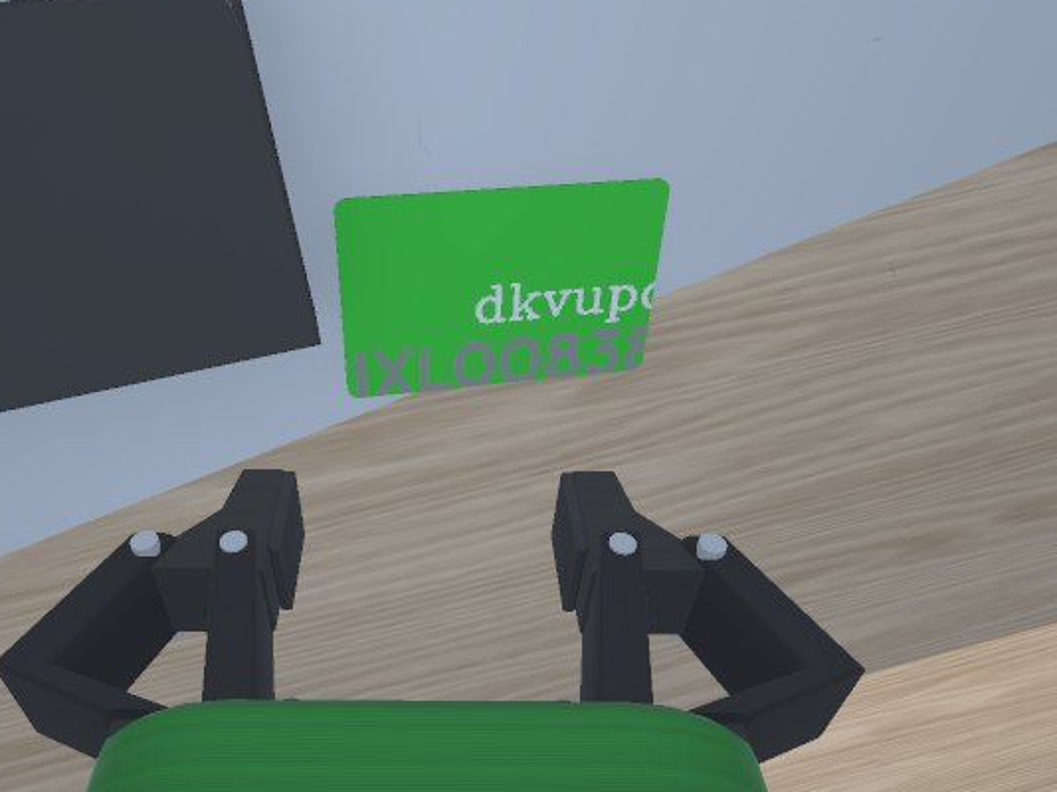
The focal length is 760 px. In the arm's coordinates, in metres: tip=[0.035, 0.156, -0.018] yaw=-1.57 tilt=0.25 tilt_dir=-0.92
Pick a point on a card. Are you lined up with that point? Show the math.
Card: pixel (497, 284)
Where the gripper would land: (381, 361)
Offset right in the picture: about 0.032 m
Offset up in the picture: about 0.020 m
Picture right, in the arm's axes = (cos(yaw), sin(yaw)) = (cos(-1.57), sin(-1.57)) = (0.001, -1.000)
Picture up, in the arm's axes = (-sin(yaw), cos(yaw)) = (1.000, 0.001)
Move = offset right * picture right + offset up * picture up = 0.032 * (0.001, -1.000) + 0.020 * (1.000, 0.001) = (0.020, -0.032) m
Target = tip + move = (0.035, 0.156) + (0.020, -0.032) = (0.055, 0.124) m
Length of the move = sqrt(0.020^2 + (-0.032)^2) = 0.038 m
Lined up (within 0.02 m)? 0.038 >= 0.02, so no
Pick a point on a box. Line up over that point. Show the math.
Box: pixel (32, 206)
Where the gripper would land: (381, 361)
Offset right in the picture: about -0.071 m
Offset up in the picture: about 0.050 m
Picture right, in the arm's axes = (cos(yaw), sin(yaw)) = (cos(-1.57), sin(-1.57)) = (0.001, -1.000)
Picture up, in the arm's axes = (-sin(yaw), cos(yaw)) = (1.000, 0.001)
Move = offset right * picture right + offset up * picture up = -0.071 * (0.001, -1.000) + 0.050 * (1.000, 0.001) = (0.050, 0.071) m
Target = tip + move = (0.035, 0.156) + (0.050, 0.071) = (0.085, 0.227) m
Length of the move = sqrt(0.050^2 + 0.071^2) = 0.087 m
Lined up to begin with (within 0.02 m)? 0.087 >= 0.02, so no
